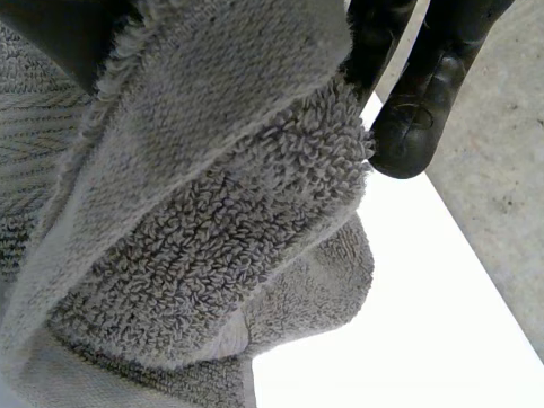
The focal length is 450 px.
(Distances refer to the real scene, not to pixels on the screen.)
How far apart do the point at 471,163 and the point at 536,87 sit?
0.13 m

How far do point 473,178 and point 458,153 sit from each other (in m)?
0.04

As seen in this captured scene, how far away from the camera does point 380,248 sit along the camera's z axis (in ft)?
1.58

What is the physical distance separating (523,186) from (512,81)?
0.485 ft

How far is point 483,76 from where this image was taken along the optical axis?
0.64 metres

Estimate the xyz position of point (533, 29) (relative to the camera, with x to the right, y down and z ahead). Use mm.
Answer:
(358, -239, 603)

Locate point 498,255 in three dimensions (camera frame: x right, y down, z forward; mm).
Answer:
(324, 73, 649)

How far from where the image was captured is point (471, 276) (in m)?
0.61

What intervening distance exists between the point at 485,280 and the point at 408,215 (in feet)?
0.57

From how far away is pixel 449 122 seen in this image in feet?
2.20

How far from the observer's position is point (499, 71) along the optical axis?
2.065ft

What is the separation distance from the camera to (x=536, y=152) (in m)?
0.61

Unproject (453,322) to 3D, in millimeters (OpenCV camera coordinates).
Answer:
(206, 135, 517)

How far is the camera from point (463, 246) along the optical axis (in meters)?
0.64

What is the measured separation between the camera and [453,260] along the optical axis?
0.59 metres

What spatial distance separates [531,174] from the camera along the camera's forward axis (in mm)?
618

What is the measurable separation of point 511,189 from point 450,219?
91 millimetres
